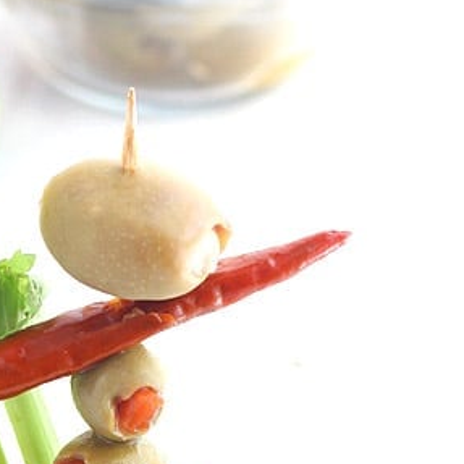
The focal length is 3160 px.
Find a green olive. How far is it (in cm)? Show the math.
Location: (131, 228)
Edge pixels: (41, 206), (222, 251)
Size in pixels = √((222 - 41)² + (251 - 206)²) = 187 px
Actual size ≈ 2.9 cm
Distance from the camera = focal length × actual size / size in pixels = 3160 × 2.9 / 187 = 49.0 cm
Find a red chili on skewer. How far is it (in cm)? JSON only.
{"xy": [105, 329], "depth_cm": 51.1}
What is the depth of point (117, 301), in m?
0.515
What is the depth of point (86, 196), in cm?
49.5
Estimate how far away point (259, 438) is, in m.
0.773
